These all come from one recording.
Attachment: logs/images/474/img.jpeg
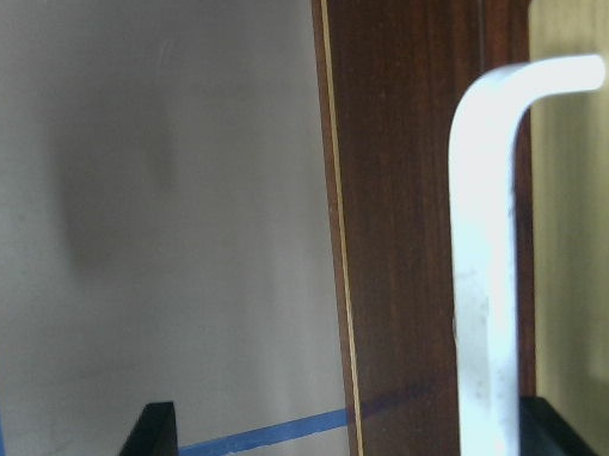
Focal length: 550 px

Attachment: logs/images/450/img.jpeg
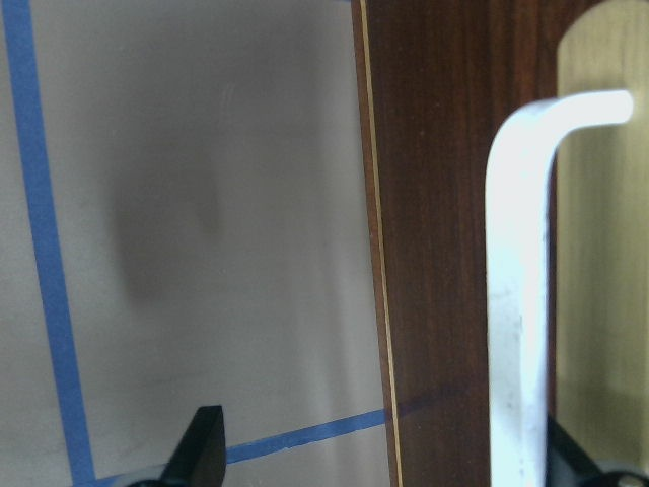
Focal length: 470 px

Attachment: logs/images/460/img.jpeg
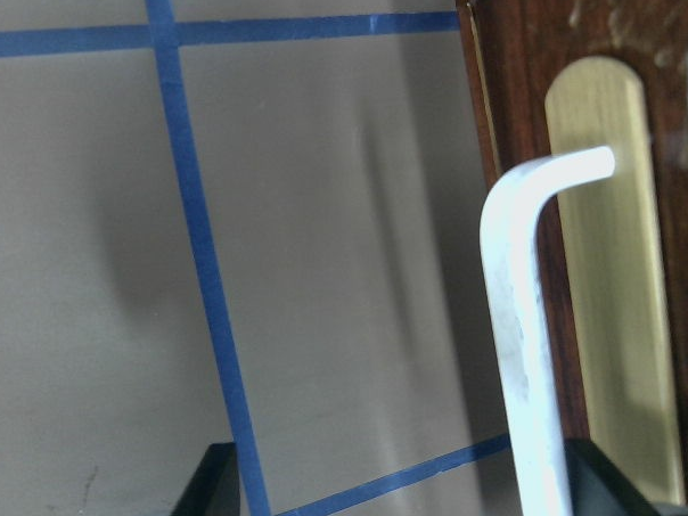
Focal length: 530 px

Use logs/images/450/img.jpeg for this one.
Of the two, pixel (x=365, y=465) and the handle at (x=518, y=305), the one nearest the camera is the handle at (x=518, y=305).
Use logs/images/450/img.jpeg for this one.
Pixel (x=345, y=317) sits 10.6 inches from the camera.
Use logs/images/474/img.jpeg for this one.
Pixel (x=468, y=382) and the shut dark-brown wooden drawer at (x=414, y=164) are 3.6 inches apart.
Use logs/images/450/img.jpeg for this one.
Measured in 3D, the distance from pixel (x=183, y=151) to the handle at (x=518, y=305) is 6.6 inches.
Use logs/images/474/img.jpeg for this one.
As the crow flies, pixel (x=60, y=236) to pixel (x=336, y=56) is 5.6 inches.
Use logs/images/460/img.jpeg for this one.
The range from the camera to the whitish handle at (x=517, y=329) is 5.5 inches.
